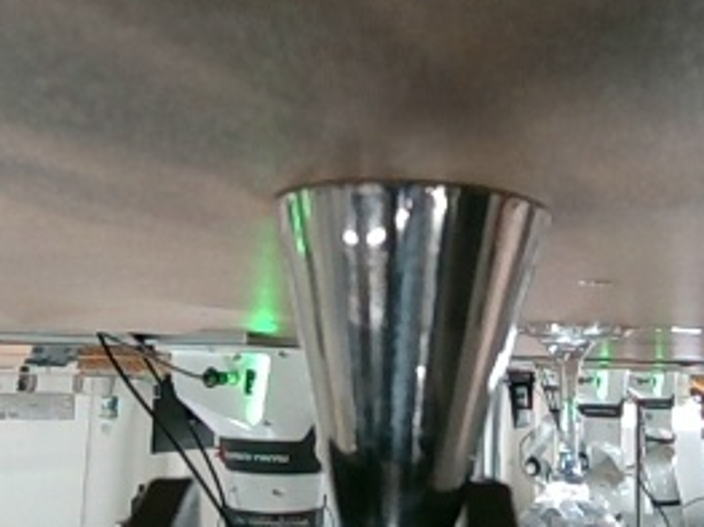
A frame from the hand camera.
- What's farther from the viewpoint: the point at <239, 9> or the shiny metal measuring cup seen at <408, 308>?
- That's the shiny metal measuring cup seen at <408, 308>.
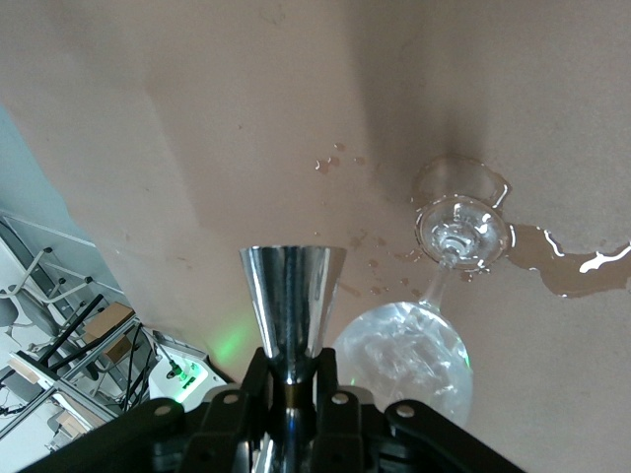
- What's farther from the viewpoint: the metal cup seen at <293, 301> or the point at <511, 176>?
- That's the point at <511, 176>.
